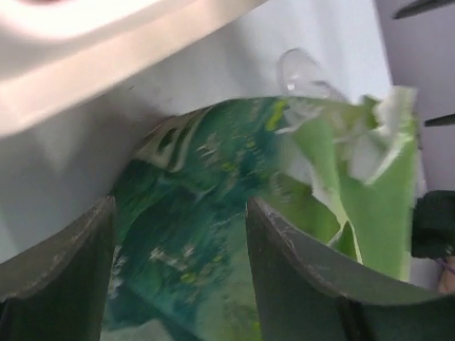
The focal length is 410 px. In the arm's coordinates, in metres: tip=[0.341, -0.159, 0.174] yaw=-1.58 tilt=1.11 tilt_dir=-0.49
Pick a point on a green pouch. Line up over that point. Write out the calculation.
Green pouch: at (332, 163)
Going straight down, the gripper lands at: (18, 181)
Gap right in the image: about 0.115 m
Gap up in the image: about 0.011 m
Image right, in the arm's axes = (cos(yaw), sin(yaw)) = (cos(-1.58), sin(-1.58)) = (-0.009, -1.000)
Image up, in the arm's axes = (-sin(yaw), cos(yaw)) = (1.000, -0.009)
Move = gap right * image right + gap up * image up = 0.115 * (-0.009, -1.000) + 0.011 * (1.000, -0.009) = (0.010, -0.115) m
Target = tip + move = (0.341, -0.159) + (0.010, -0.115) = (0.351, -0.274) m
Length of the move = sqrt(0.010^2 + (-0.115)^2) = 0.115 m
Lined up already (within 0.02 m)? 0.115 >= 0.02, so no
